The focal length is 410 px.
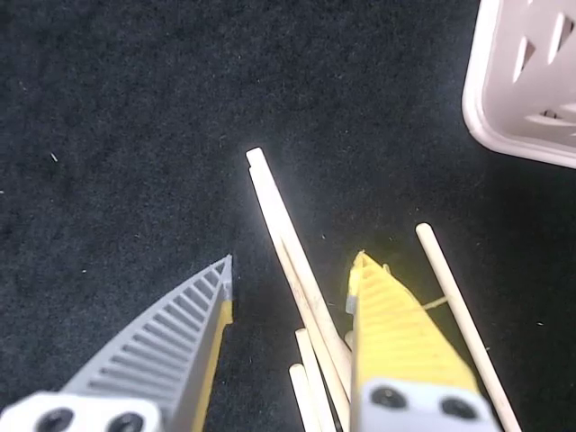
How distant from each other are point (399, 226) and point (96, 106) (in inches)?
4.98

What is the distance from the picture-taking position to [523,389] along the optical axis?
16.3cm

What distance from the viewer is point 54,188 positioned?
0.157 metres

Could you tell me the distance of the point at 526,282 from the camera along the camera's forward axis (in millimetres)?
164

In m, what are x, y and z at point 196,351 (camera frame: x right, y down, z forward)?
(-0.019, 0.033, 0.096)

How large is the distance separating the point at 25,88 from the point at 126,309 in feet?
0.305

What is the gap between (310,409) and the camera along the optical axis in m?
0.156

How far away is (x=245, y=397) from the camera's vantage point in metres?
0.159

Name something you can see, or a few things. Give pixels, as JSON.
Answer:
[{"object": "basket", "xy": [531, 81]}]

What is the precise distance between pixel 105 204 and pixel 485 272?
15.1 cm

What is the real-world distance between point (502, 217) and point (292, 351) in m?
0.099

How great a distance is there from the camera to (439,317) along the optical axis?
0.162m

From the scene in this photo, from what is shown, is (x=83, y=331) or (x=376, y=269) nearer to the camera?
(x=376, y=269)

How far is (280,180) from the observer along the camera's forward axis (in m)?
0.160

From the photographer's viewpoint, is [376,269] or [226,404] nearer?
[376,269]

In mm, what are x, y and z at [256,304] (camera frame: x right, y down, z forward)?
(-8, 37, 159)

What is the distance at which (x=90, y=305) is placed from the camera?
0.157 metres
